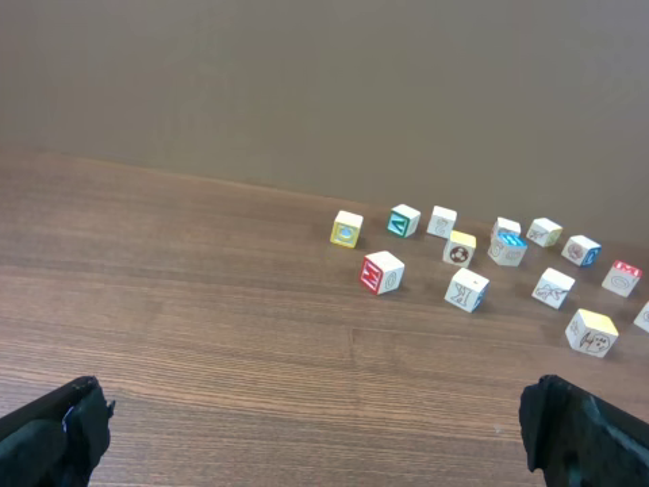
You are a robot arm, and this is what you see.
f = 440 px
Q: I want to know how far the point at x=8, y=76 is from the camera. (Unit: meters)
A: 0.545
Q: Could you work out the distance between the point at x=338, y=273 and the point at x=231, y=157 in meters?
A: 0.253
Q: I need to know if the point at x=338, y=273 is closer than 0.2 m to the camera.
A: No.
